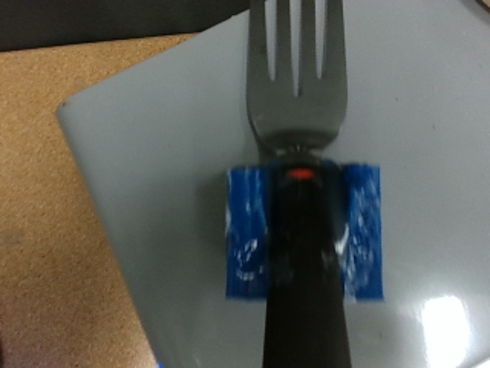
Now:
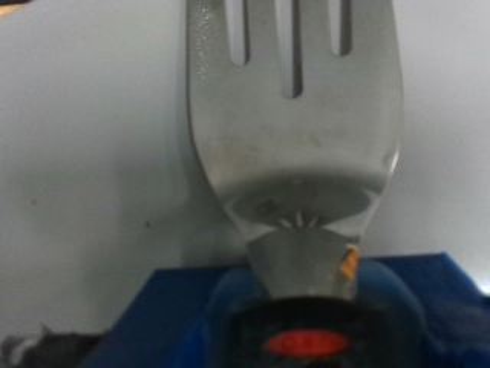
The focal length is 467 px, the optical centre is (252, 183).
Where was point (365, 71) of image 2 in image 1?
[330, 85]
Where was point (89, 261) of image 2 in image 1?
[199, 172]
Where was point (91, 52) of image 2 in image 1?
[198, 76]
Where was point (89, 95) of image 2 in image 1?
[198, 96]
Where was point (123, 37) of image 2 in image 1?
[214, 69]
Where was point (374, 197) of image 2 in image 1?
[333, 141]
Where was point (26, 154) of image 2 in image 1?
[168, 123]
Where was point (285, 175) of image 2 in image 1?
[292, 132]
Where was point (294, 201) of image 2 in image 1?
[296, 142]
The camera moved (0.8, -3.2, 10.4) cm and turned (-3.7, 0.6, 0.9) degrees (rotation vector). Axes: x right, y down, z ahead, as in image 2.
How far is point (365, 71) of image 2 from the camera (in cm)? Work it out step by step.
In image 1: (330, 85)
Lens distortion: small
Corrected for the turn = (330, 85) rotated by (3.7, -0.6, -0.9) degrees = (324, 52)
Shift in x = 324 − 365 = -41 px
Pixels from centre = 324 − 252 = 72 px
Depth = (focal length × move right − pixels from centre × move ahead) ÷ shift = (467 × 0.8 − 72 × 10.4) ÷ (-41) = (373.6 − 748.8) ÷ (-41) = -375.2 ÷ (-41) = 9.2 cm
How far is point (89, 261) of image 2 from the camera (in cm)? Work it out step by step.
In image 1: (199, 172)
Lens distortion: small
Corrected for the turn = (199, 172) rotated by (3.7, -0.6, -0.9) degrees = (193, 143)
Shift in y = 143 − 261 = -118 px
Pixels from centre = 143 − 183 = -40 px
Depth = (focal length × move down − pixels from centre × move ahead) ÷ shift = (467 × (-3.2) − (-40) × 10.4) ÷ (-118) = (-1494.4 − (-416)) ÷ (-118) = -1078.4 ÷ (-118) = 9.1 cm
